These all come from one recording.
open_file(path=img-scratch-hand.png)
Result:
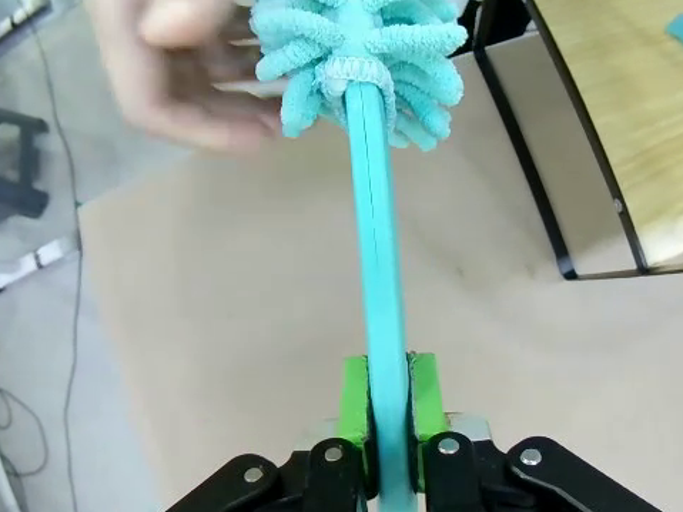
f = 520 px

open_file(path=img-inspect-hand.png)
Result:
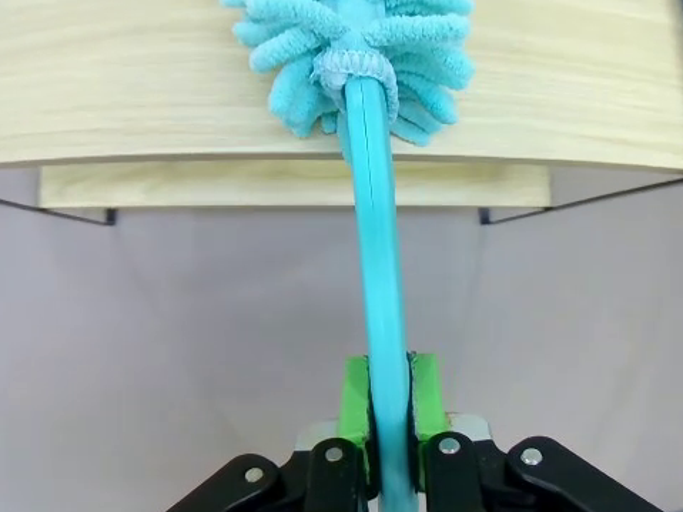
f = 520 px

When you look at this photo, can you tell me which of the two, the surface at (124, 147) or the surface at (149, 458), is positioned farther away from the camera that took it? the surface at (149, 458)
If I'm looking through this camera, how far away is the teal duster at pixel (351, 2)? 0.128 m
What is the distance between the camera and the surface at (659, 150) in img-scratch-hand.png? 0.234 m
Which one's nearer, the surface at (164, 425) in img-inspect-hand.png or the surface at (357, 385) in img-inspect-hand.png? the surface at (357, 385) in img-inspect-hand.png
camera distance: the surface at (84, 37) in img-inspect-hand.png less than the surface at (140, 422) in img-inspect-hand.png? yes
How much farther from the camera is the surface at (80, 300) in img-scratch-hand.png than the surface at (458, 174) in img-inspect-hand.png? 1.045 m
